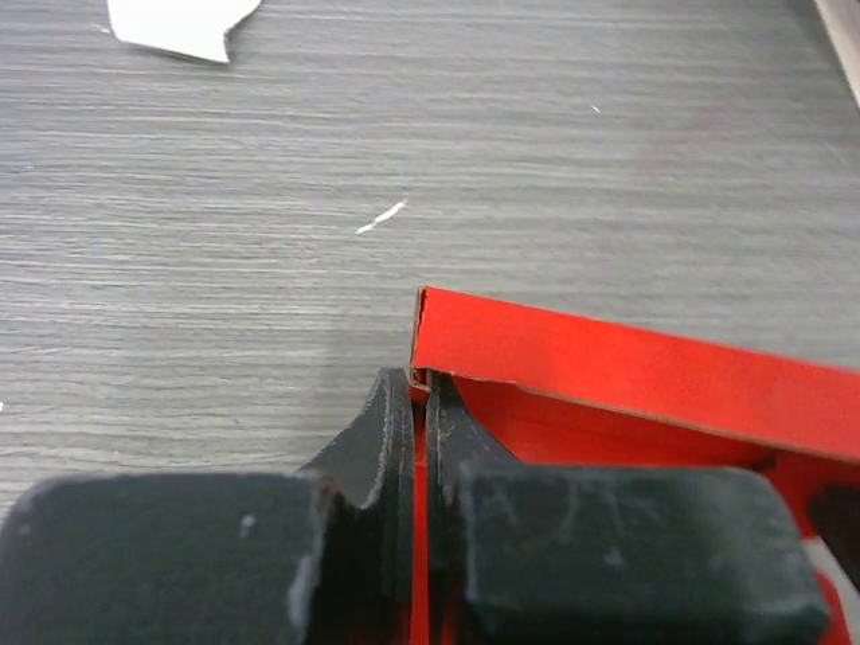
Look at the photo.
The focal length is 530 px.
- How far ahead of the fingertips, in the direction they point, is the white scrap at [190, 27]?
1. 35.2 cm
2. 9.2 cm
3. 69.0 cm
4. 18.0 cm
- 4.
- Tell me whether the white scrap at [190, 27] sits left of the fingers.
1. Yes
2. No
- 1.
